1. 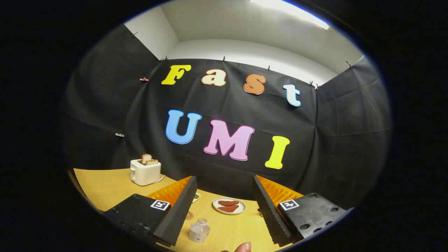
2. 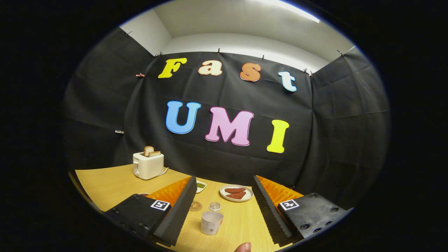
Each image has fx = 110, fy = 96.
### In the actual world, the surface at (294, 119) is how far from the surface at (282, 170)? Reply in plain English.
Taking depth into account, the surface at (294, 119) and the surface at (282, 170) are 49.4 cm apart.

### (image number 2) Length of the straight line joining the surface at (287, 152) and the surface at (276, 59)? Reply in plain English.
The surface at (287, 152) and the surface at (276, 59) sit about 115.8 cm from each other.

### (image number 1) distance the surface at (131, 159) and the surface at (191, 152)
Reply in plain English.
The distance separating the surface at (131, 159) and the surface at (191, 152) is roughly 76.4 cm.

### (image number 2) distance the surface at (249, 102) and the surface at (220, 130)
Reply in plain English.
Going straight from the surface at (249, 102) to the surface at (220, 130) covers 35.2 cm.

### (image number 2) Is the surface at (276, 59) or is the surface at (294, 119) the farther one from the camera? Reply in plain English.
Of the two, the surface at (276, 59) and the surface at (294, 119), the farther is the surface at (276, 59).

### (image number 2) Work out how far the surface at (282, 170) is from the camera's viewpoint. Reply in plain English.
Looking through the camera, the surface at (282, 170) is about 80.8 cm away.

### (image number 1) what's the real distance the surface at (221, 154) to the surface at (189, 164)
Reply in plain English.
The distance of the surface at (221, 154) from the surface at (189, 164) is about 27.2 cm.

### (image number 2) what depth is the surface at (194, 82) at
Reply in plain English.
The depth of the surface at (194, 82) is 92.8 cm.

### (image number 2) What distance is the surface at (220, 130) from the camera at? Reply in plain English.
The z-distance from the camera to the surface at (220, 130) is 86.7 cm.

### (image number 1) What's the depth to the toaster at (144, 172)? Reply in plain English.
The distance between the camera and the toaster at (144, 172) comes out to 49.4 cm.

